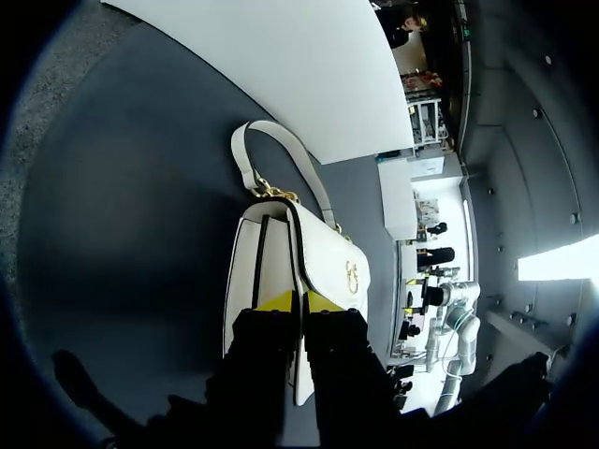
**Judging from the image, how far is the point at (417, 73) from the handle located at (272, 151)? Measure in centimetres. Reply in plain English.**
About 379.6 centimetres apart.

**Judging from the image, how far is the point at (159, 261) from the point at (174, 208)? Measure in centimetres. Reply in plain English.**
About 3.6 centimetres apart.

**Judging from the image, how far is the point at (431, 183) from the point at (379, 216)? Measure in centimetres. Reply in plain English.**
About 518.8 centimetres apart.

**Judging from the image, how far is the point at (255, 256) from the point at (212, 64)? Measure in centimetres. Reply in plain English.**
About 17.5 centimetres apart.

**How far into the scene is the point at (417, 73), counting from the camera? Measure in centimetres. Reply in plain English.**
About 219.6 centimetres.

**Which of these is closer to the viewer: the point at (174, 208) or the handle located at (272, 151)? Reply in plain English.**
The point at (174, 208) is the nearer one.

